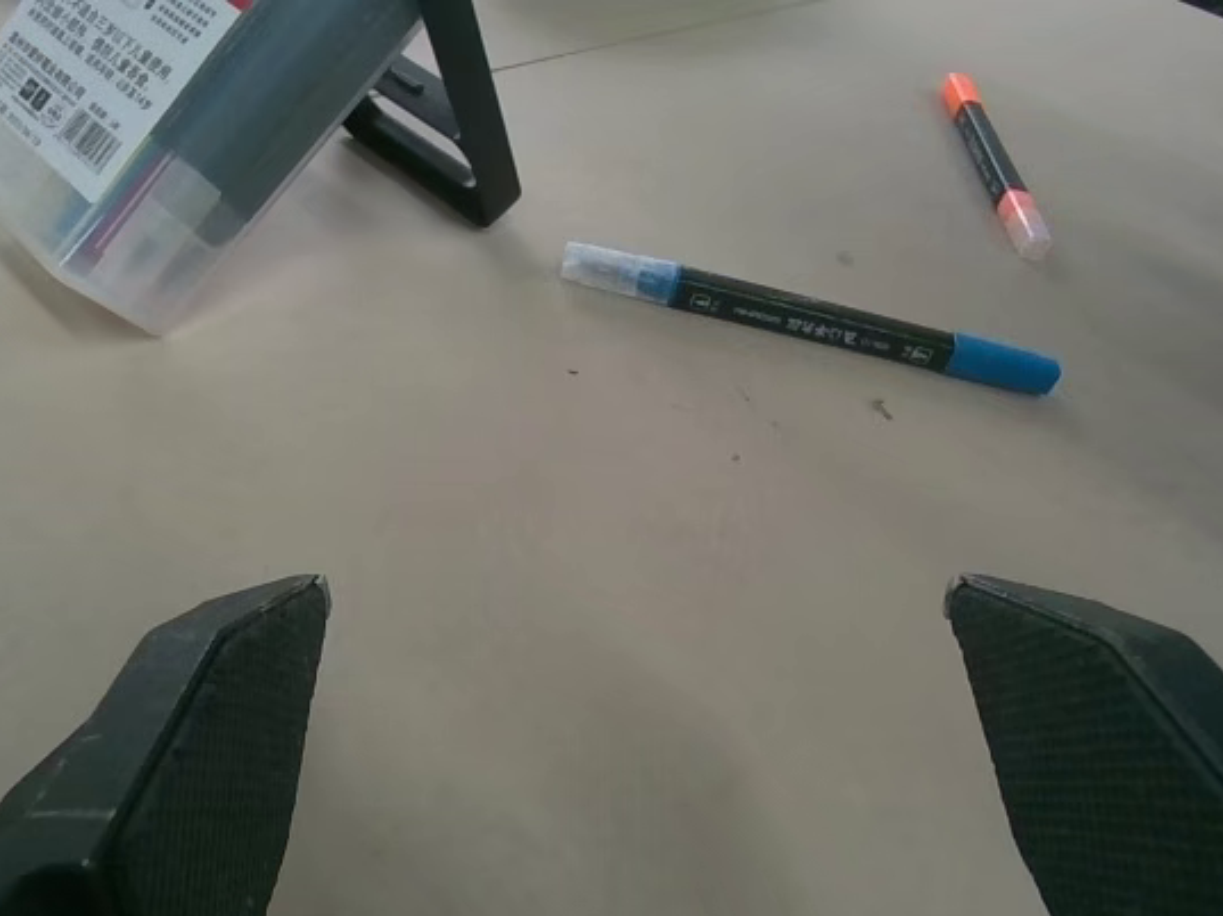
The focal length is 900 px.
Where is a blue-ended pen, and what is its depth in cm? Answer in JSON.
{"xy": [677, 285], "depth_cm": 24.7}
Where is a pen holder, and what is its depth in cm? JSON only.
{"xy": [126, 131], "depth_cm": 18.6}
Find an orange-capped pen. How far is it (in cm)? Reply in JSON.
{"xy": [1016, 210], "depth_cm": 31.9}
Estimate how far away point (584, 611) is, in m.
0.173
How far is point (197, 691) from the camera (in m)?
0.068
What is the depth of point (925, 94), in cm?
39.5
